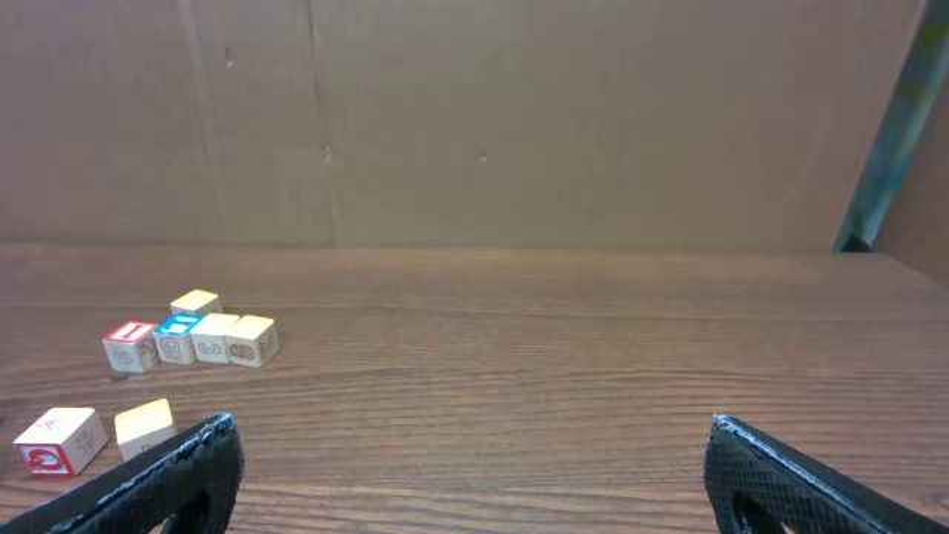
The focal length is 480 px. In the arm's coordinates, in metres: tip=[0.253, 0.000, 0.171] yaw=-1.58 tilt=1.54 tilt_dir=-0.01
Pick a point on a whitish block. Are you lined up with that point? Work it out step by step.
Whitish block: at (143, 423)
Spot straight below the gripper: below the image
Error right in the image ≈ -0.211 m
Error up in the image ≈ 0.158 m
Image right, in the arm's axes = (cos(yaw), sin(yaw)) = (cos(-1.58), sin(-1.58)) = (-0.009, -1.000)
Image up, in the arm's axes = (-sin(yaw), cos(yaw)) = (1.000, -0.009)
Move = error right × image right + error up × image up = -0.211 × (-0.009, -1.000) + 0.158 × (1.000, -0.009) = (0.160, 0.210) m
Goal = tip + move = (0.253, 0.000) + (0.160, 0.210) = (0.413, 0.210) m
Length of the move = √(0.160² + 0.210²) = 0.264 m
Lined up (within 0.02 m)? 0.264 ≥ 0.02, so no
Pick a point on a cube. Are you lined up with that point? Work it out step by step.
Cube: at (61, 442)
Spot straight below the gripper: below the image
Error right in the image ≈ -0.252 m
Error up in the image ≈ 0.143 m
Image right, in the arm's axes = (cos(yaw), sin(yaw)) = (cos(-1.58), sin(-1.58)) = (-0.009, -1.000)
Image up, in the arm's axes = (-sin(yaw), cos(yaw)) = (1.000, -0.009)
Move = error right × image right + error up × image up = -0.252 × (-0.009, -1.000) + 0.143 × (1.000, -0.009) = (0.145, 0.251) m
Goal = tip + move = (0.253, 0.000) + (0.145, 0.251) = (0.398, 0.251) m
Length of the move = √(0.145² + 0.251²) = 0.290 m
Lined up (within 0.02 m)? 0.290 ≥ 0.02, so no
